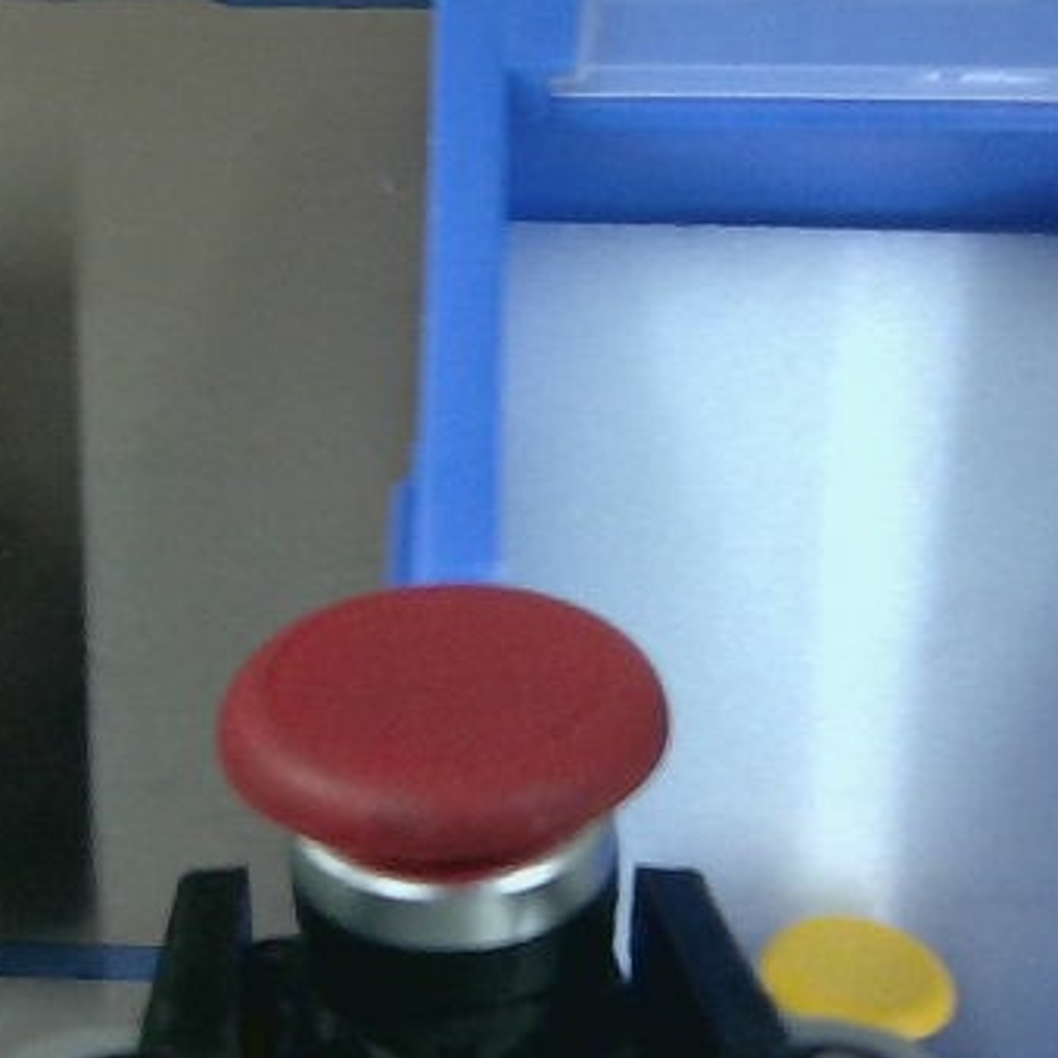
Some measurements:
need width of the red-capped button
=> 4 cm
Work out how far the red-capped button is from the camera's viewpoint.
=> 13 cm
